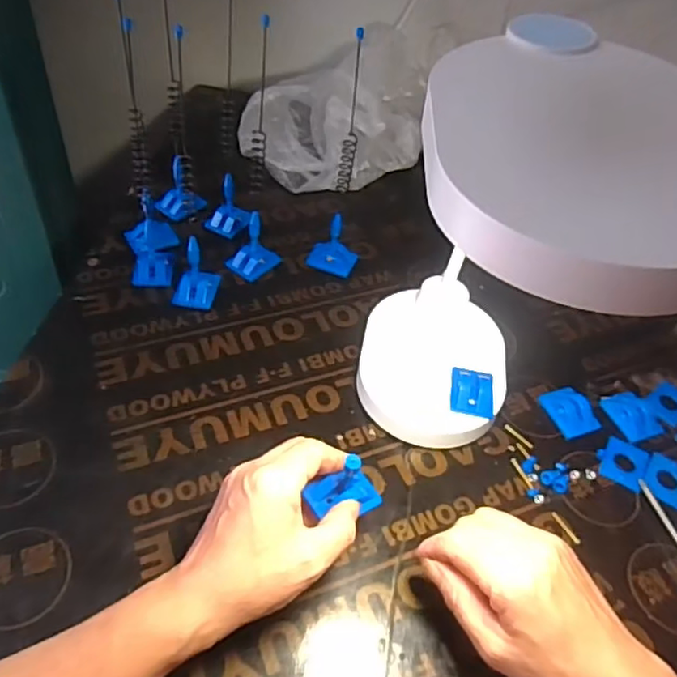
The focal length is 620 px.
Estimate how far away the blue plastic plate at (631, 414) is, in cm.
51.7
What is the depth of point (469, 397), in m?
0.477
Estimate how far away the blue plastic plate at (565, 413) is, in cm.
51.1
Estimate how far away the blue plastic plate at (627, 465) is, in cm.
48.6
